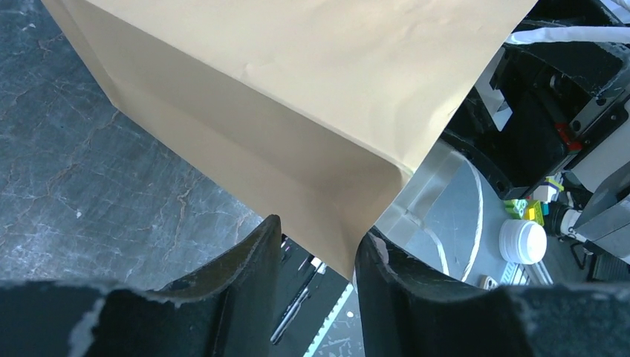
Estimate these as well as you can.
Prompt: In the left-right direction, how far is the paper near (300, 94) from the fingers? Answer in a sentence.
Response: I'd say 4 millimeters to the left.

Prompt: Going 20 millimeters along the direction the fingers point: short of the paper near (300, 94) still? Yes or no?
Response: no

